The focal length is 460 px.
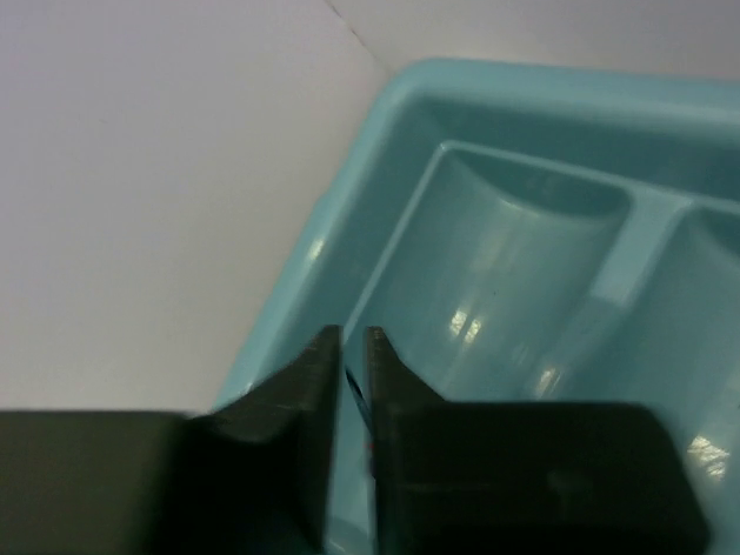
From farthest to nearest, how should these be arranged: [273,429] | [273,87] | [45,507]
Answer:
[273,87]
[273,429]
[45,507]

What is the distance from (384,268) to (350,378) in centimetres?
6.2

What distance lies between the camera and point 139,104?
0.818 feet

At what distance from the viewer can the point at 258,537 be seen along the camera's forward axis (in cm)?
6.1

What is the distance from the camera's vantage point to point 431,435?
1.29 inches

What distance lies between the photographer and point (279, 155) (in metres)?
0.318

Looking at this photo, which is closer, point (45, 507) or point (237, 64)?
point (45, 507)

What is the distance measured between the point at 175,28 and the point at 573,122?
21.1 centimetres

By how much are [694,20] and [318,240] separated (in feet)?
0.589

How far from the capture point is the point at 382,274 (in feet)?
0.818

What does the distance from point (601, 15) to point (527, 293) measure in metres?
0.130

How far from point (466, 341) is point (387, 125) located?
119 millimetres

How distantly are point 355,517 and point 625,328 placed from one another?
17.4cm

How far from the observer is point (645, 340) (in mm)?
178

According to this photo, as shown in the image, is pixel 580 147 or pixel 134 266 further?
pixel 134 266

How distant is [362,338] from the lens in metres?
0.255

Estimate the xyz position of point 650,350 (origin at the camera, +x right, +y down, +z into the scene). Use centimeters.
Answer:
(11.1, 2.9, 18.0)

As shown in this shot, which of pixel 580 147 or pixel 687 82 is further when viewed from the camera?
pixel 580 147

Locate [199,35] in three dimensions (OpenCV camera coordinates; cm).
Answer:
(-9.6, -13.5, 25.7)

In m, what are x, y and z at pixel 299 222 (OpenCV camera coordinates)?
(-0.053, -0.041, 0.349)

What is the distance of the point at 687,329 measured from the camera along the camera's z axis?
182 mm

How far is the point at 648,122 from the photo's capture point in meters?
0.153

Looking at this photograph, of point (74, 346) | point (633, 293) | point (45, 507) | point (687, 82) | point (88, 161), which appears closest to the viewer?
point (45, 507)
